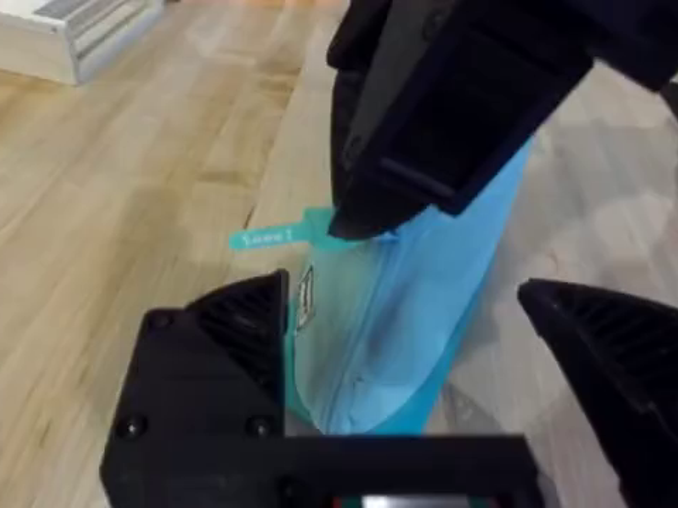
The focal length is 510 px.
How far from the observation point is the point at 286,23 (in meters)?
0.647

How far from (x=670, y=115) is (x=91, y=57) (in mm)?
623

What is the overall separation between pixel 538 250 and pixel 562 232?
39 mm

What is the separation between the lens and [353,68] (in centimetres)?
19.3

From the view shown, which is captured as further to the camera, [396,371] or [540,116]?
[396,371]

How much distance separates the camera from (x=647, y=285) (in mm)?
383

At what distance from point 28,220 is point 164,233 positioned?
8.7 centimetres

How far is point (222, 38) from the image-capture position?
57.9 cm

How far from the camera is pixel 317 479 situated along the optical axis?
0.090 metres

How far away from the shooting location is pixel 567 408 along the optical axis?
0.950 ft

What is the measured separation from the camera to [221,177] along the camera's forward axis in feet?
1.271

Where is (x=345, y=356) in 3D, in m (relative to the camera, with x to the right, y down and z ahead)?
(0.002, 0.042, 0.212)

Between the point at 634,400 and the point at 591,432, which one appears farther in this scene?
the point at 591,432

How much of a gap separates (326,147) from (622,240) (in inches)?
9.58

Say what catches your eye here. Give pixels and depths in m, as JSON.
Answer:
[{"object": "bag", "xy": [424, 311], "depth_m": 0.244}, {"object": "white box", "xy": [57, 28], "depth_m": 0.396}]

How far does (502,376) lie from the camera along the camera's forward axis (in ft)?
0.977

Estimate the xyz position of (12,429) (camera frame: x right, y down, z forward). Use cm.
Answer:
(-14.8, 8.0, 22.0)

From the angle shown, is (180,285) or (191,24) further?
(191,24)
